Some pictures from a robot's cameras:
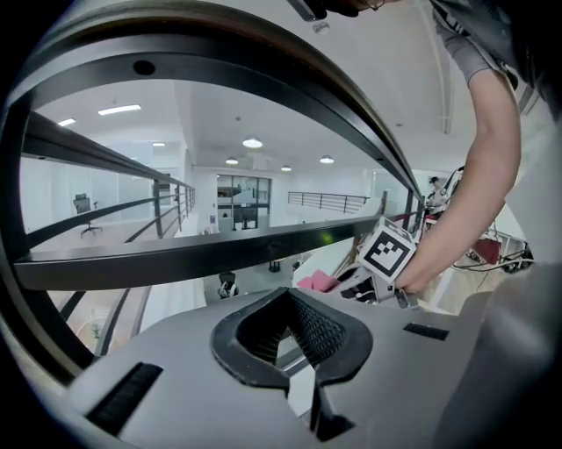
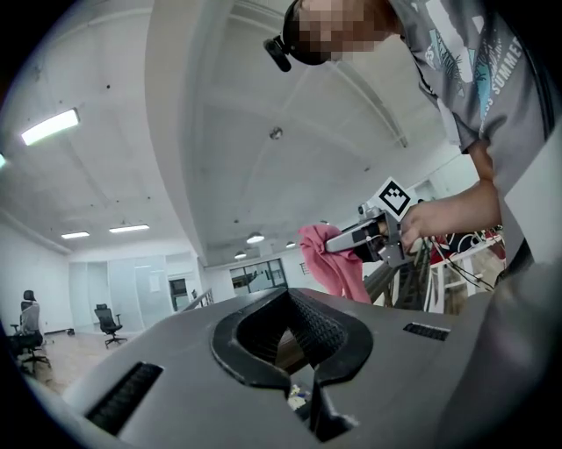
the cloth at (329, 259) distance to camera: 0.8 ft
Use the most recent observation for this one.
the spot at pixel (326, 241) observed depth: 0.8 ft
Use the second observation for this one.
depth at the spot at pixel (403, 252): 0.6 ft
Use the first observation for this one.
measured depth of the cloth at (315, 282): 0.9 ft
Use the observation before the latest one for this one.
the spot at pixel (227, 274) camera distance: 12.6 ft
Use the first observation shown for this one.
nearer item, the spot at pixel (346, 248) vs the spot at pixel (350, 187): The spot at pixel (346, 248)
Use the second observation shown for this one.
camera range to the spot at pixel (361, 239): 0.7 ft
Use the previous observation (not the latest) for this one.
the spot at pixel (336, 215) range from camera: 21.4 ft
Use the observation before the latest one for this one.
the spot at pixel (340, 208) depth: 20.8 ft
